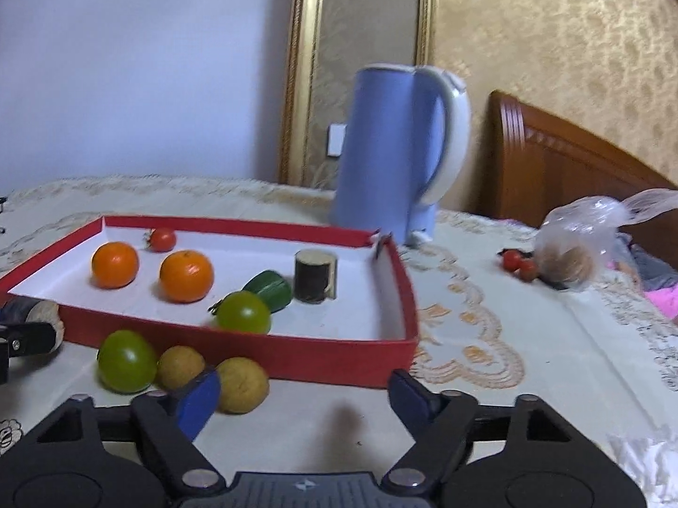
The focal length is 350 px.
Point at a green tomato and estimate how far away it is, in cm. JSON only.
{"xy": [126, 360], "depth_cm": 16.5}
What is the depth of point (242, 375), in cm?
16.7
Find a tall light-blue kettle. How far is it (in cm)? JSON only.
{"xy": [408, 125], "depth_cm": 37.5}
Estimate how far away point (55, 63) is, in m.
0.79
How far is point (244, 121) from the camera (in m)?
0.95
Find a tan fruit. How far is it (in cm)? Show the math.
Location: (244, 379)
Endpoints: (241, 357), (245, 412)
Apparent size = sqrt((245 - 241)**2 + (412 - 357)**2) = 55 px
Actual size ~ 2.8 cm
Depth = focal length * actual size / apparent size = 350 * 2.8 / 55 = 17.8 cm
